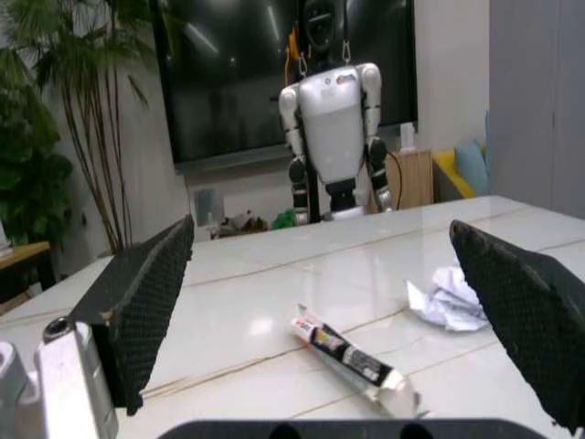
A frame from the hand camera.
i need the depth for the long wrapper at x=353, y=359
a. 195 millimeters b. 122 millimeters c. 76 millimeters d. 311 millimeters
d
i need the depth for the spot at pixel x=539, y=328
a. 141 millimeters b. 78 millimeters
b
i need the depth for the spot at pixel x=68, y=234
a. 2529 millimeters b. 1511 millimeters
a
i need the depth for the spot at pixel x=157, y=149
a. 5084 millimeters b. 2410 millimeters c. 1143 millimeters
b
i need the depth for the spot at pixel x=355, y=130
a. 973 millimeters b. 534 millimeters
a
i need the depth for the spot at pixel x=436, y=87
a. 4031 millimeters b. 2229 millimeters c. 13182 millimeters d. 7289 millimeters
b
